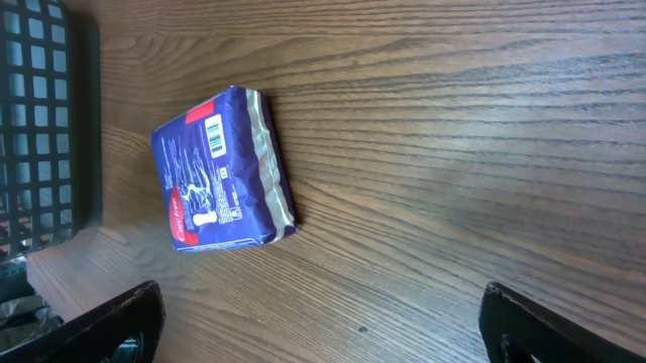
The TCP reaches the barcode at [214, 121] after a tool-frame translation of 9 cm to the left, 0 cm up and 19 cm forward.
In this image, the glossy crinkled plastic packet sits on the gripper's left.
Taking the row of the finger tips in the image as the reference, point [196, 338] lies below it.
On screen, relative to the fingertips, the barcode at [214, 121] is higher.
